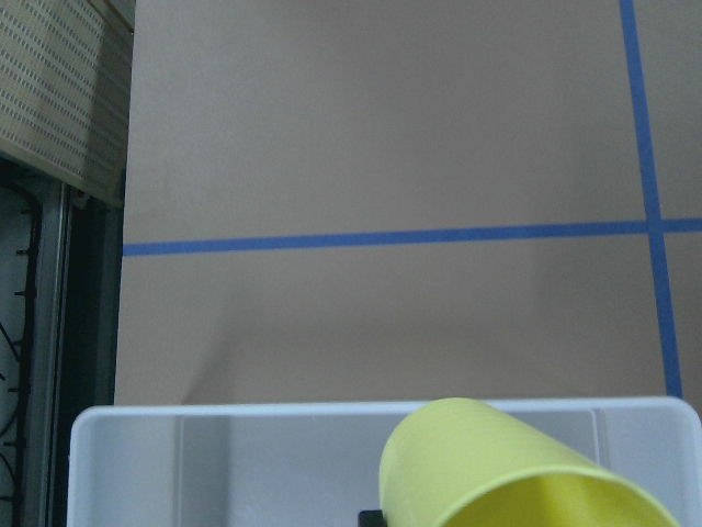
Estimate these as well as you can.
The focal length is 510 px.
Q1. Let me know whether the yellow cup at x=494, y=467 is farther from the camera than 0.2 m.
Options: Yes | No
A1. No

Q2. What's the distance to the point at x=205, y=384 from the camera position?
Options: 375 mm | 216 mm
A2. 375 mm

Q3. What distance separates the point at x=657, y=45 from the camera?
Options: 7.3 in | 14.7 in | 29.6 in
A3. 14.7 in

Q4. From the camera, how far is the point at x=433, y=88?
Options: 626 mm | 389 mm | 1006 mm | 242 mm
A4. 389 mm

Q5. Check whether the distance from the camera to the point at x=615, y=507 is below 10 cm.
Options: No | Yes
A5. No

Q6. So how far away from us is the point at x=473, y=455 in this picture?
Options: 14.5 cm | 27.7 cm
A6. 14.5 cm

